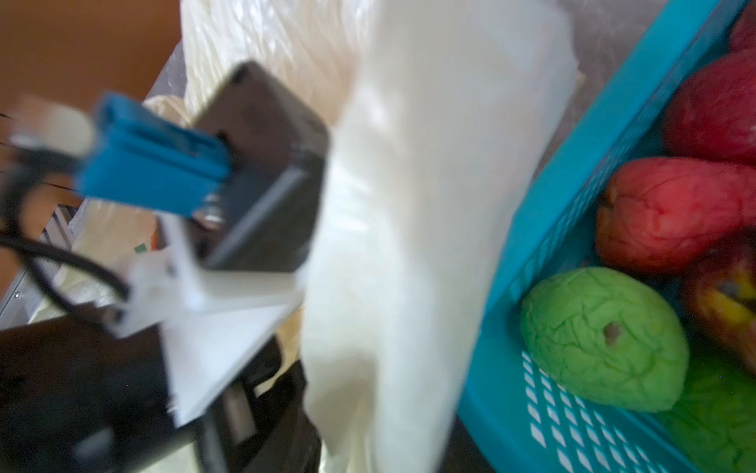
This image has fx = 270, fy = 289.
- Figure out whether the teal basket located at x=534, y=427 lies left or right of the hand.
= right
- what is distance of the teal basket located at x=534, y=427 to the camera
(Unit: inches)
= 4.0
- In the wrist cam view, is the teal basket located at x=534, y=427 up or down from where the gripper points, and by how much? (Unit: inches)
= down 0.8
